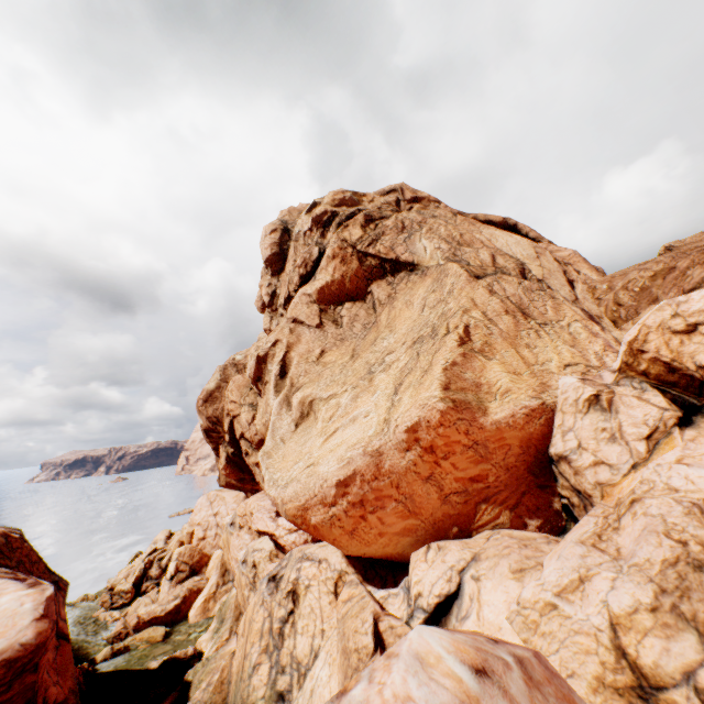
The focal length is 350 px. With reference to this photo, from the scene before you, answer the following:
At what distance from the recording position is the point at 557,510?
1323cm

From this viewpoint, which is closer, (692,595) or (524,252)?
(692,595)

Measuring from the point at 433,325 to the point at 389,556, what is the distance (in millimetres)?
9796

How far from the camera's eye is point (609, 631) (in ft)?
21.2

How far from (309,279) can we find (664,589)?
67.0 ft

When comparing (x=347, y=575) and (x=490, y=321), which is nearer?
(x=347, y=575)

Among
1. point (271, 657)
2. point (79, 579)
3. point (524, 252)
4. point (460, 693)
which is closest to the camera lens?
point (460, 693)

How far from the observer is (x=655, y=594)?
21.2ft

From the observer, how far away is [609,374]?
13.2 meters

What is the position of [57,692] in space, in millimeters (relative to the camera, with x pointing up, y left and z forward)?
(-14606, 12624, 15102)

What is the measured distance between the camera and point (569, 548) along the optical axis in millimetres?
8391

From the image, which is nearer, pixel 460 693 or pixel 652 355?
pixel 460 693

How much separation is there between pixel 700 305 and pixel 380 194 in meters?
25.2

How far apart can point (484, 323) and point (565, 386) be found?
4.11 meters

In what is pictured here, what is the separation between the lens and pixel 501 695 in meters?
3.36

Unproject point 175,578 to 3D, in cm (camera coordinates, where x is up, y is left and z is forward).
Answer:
(-2458, 1920, 3828)

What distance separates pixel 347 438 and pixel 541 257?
1767 cm

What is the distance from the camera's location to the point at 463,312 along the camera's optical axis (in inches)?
630

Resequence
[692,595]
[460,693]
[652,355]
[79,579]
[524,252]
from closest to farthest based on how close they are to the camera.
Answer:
[460,693]
[692,595]
[652,355]
[524,252]
[79,579]

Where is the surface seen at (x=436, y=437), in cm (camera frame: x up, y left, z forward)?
(-300, -296, 1238)

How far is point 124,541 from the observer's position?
6762 centimetres

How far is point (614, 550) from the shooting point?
798cm

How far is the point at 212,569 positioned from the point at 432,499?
1488 inches
